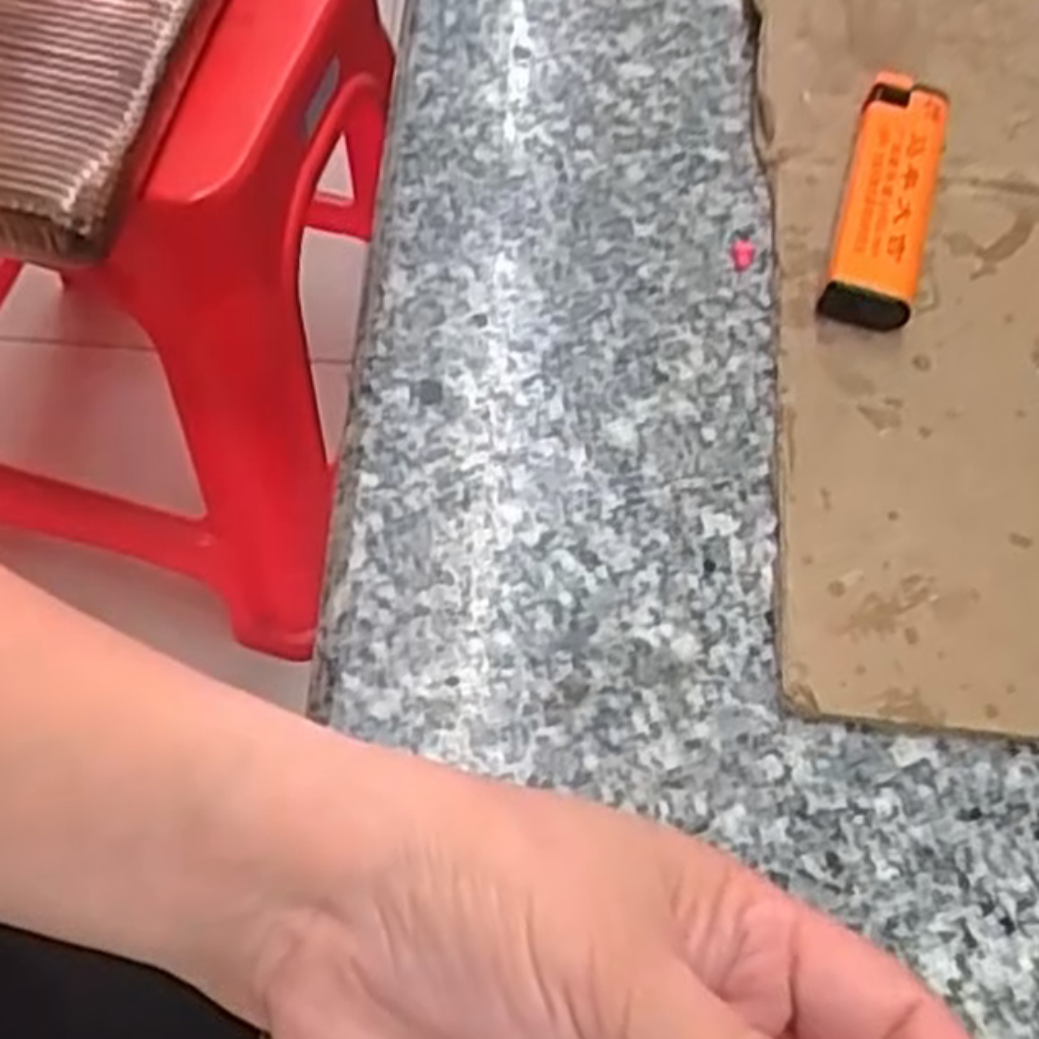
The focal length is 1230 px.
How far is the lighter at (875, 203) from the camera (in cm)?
33.1
